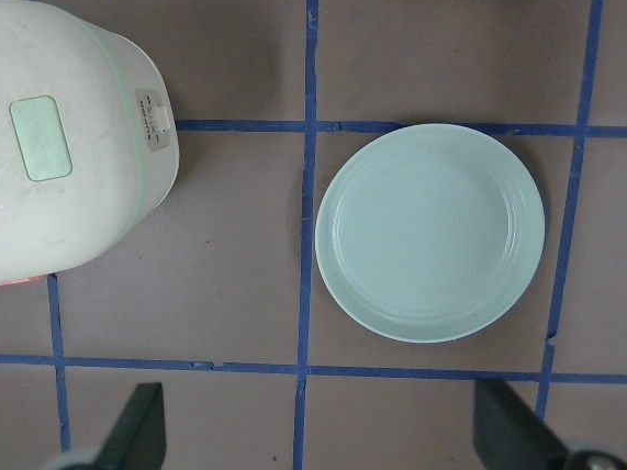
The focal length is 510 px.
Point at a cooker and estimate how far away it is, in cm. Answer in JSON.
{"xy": [56, 163], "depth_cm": 28.3}
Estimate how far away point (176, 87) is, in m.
0.45
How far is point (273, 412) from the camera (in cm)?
51.9
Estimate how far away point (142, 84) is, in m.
0.35
